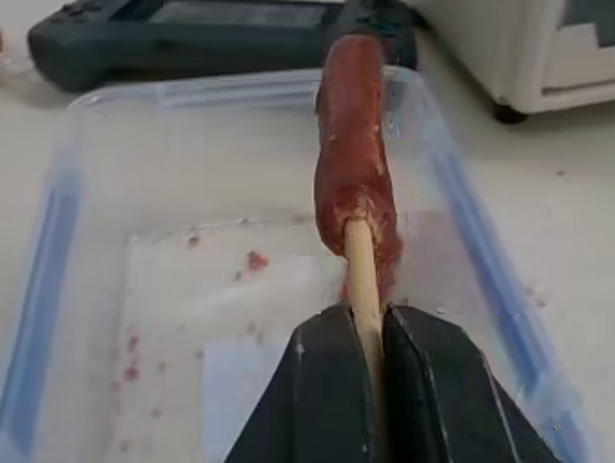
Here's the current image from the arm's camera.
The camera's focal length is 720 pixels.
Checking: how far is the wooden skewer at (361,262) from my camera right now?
11.3 cm.
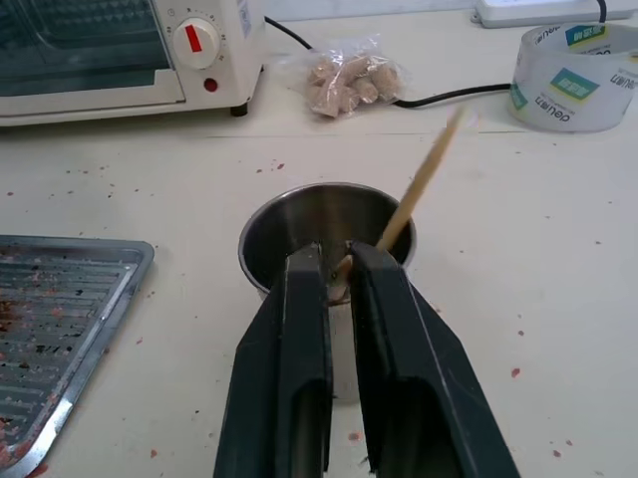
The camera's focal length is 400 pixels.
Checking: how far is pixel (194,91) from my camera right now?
37.1 cm.
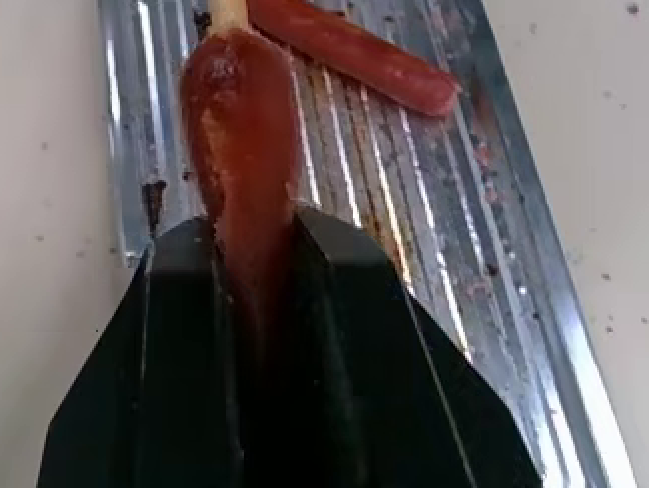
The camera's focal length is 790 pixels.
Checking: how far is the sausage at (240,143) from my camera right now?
8.7 cm.
